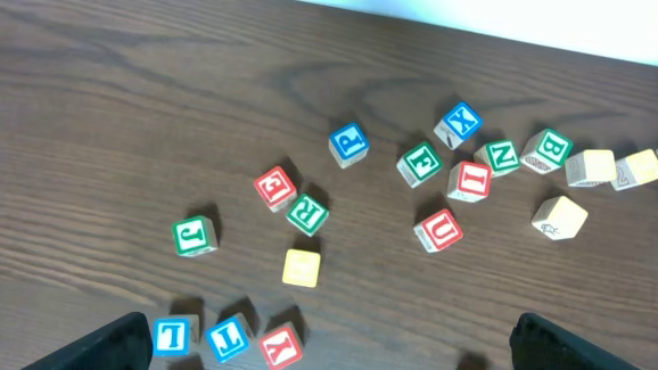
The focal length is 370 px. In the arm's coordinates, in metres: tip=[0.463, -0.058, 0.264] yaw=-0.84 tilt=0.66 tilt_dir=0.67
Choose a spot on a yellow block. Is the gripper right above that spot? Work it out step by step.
Yellow block: pixel (301, 269)
Where the gripper would land: (313, 296)
Gap right in the picture ≈ -0.011 m
Gap up in the picture ≈ 0.025 m
Picture right, in the arm's axes = (cos(yaw), sin(yaw)) = (cos(-0.84), sin(-0.84)) = (0.667, -0.745)
Picture up, in the arm's axes = (-sin(yaw), cos(yaw)) = (0.745, 0.667)
Move = gap right × picture right + gap up × picture up = -0.011 × (0.667, -0.745) + 0.025 × (0.745, 0.667) = (0.011, 0.025) m
Target = tip + move = (0.463, -0.058) + (0.011, 0.025) = (0.474, -0.033) m
Length of the move = √(0.011² + 0.025²) = 0.027 m
Lined up (within 0.02 m)? 0.027 ≥ 0.02, so no
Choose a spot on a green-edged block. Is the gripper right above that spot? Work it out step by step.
Green-edged block: pixel (306, 215)
Where the gripper would land: (313, 296)
Gap right in the picture ≈ -0.007 m
Gap up in the picture ≈ 0.073 m
Picture right, in the arm's axes = (cos(yaw), sin(yaw)) = (cos(-0.84), sin(-0.84)) = (0.667, -0.745)
Picture up, in the arm's axes = (-sin(yaw), cos(yaw)) = (0.745, 0.667)
Move = gap right × picture right + gap up × picture up = -0.007 × (0.667, -0.745) + 0.073 × (0.745, 0.667) = (0.050, 0.054) m
Target = tip + move = (0.463, -0.058) + (0.050, 0.054) = (0.513, -0.004) m
Length of the move = √(0.050² + 0.054²) = 0.074 m
Lined up (within 0.02 m)? 0.074 ≥ 0.02, so no
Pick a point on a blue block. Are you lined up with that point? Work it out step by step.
Blue block: pixel (172, 329)
Where the gripper would land: (313, 296)
Gap right in the picture ≈ -0.122 m
Gap up in the picture ≈ -0.029 m
Picture right, in the arm's axes = (cos(yaw), sin(yaw)) = (cos(-0.84), sin(-0.84)) = (0.667, -0.745)
Picture up, in the arm's axes = (-sin(yaw), cos(yaw)) = (0.745, 0.667)
Move = gap right × picture right + gap up × picture up = -0.122 × (0.667, -0.745) + (-0.029) × (0.745, 0.667) = (-0.103, 0.072) m
Target = tip + move = (0.463, -0.058) + (-0.103, 0.072) = (0.360, 0.014) m
Length of the move = √((-0.103)² + 0.072²) = 0.126 m
Lined up (within 0.02 m)? 0.126 ≥ 0.02, so no
